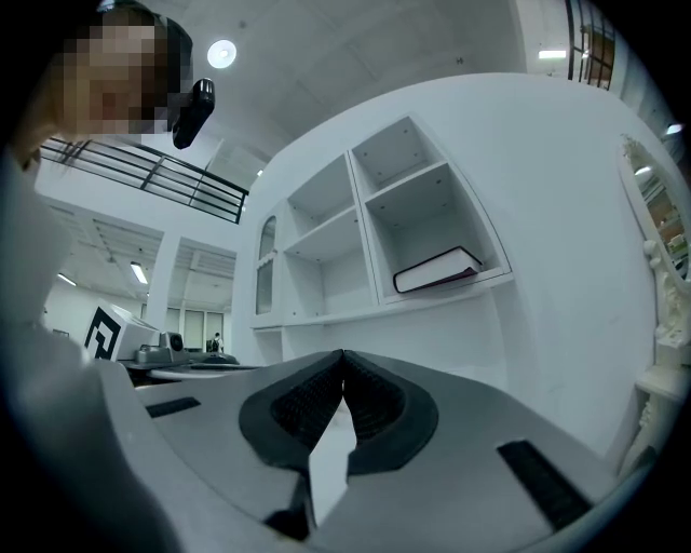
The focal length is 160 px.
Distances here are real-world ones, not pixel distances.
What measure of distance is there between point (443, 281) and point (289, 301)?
0.56m

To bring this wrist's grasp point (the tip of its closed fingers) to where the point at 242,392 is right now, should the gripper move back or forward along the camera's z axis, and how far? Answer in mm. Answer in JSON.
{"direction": "back", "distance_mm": 58}

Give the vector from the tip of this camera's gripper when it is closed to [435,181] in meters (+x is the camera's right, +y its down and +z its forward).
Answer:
(0.261, -0.315, 0.288)

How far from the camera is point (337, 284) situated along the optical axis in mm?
775

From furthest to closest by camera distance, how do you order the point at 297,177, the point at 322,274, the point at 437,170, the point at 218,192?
1. the point at 218,192
2. the point at 297,177
3. the point at 322,274
4. the point at 437,170

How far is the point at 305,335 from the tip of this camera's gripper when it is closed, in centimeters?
61.0

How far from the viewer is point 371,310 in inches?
15.22

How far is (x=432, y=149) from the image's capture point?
0.40m

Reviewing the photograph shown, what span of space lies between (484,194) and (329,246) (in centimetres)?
64.5

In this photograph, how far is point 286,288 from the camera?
2.139 feet

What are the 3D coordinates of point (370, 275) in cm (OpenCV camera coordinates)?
(6.2, 0.5, 40.9)

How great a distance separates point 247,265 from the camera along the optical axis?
1578 millimetres

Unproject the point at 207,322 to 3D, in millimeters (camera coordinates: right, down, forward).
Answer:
(-5445, 1905, 5156)

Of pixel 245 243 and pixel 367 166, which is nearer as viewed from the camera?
pixel 367 166

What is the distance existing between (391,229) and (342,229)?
0.620ft

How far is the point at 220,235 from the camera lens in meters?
1.85

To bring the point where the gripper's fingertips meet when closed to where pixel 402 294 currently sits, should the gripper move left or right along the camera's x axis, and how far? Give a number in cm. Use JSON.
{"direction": "right", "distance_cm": 13.0}

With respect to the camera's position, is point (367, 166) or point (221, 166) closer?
point (367, 166)

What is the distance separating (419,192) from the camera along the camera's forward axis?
434 millimetres

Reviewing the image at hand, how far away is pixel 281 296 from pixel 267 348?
0.32 metres

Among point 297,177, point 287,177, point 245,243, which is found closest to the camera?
point 297,177

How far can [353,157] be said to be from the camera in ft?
1.81

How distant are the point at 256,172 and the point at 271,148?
2.245 ft

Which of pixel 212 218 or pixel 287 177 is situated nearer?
pixel 287 177

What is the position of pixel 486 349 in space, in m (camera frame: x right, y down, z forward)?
(0.427, 0.230, 0.381)

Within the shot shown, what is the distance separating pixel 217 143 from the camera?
7.615 ft

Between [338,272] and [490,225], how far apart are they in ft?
2.06
